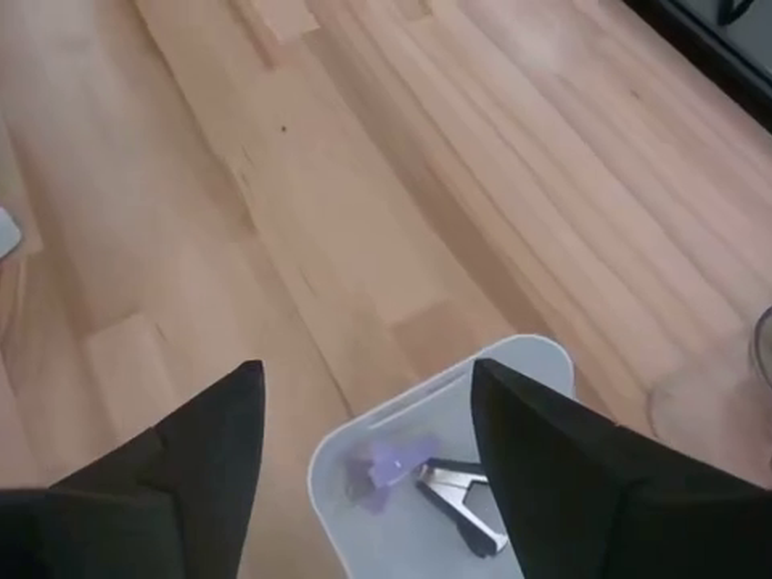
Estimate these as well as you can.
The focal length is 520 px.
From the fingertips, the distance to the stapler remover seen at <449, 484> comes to 20.8cm.
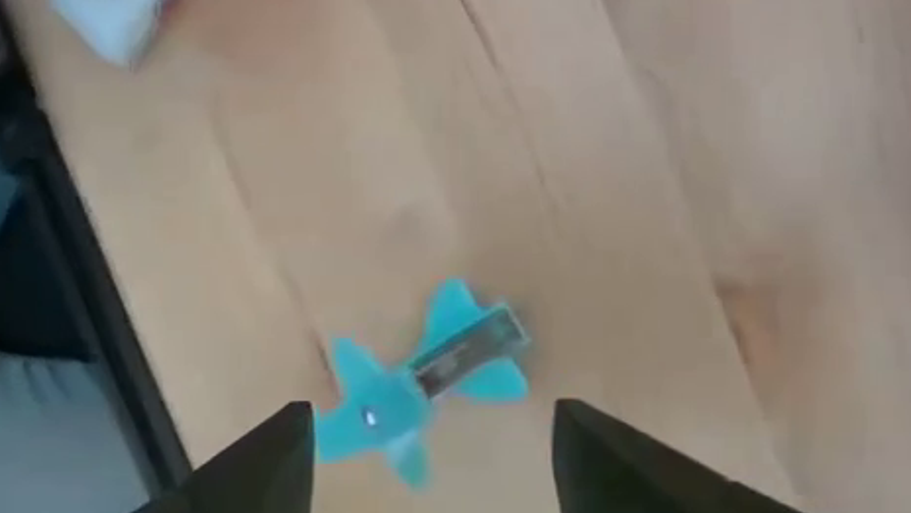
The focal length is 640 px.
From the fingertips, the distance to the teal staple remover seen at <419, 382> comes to 5.2cm.
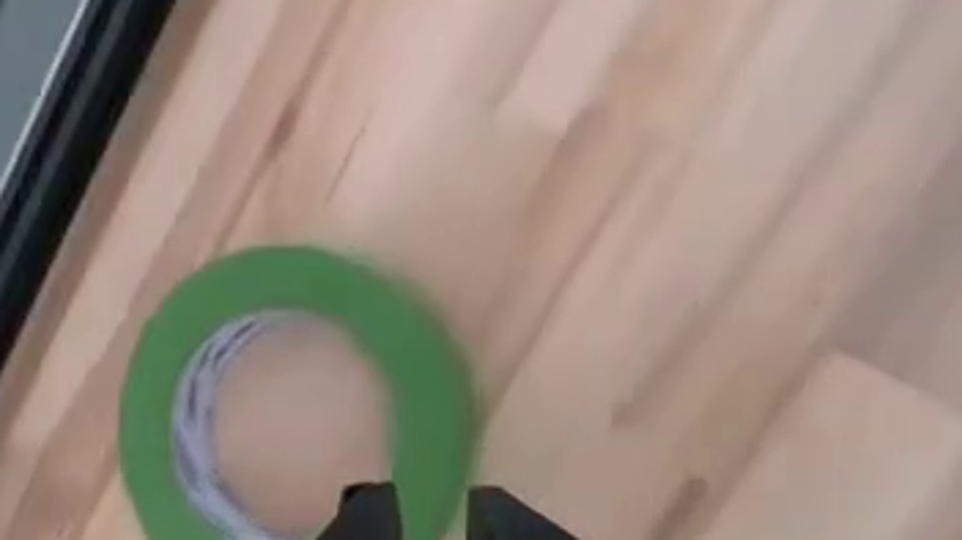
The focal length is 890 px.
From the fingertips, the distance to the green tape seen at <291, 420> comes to 20.5cm.
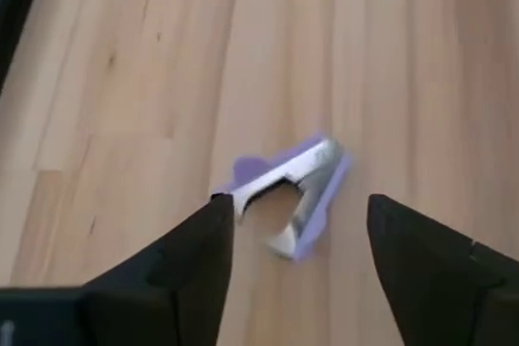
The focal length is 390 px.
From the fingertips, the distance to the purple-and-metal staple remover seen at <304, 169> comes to 6.5cm.
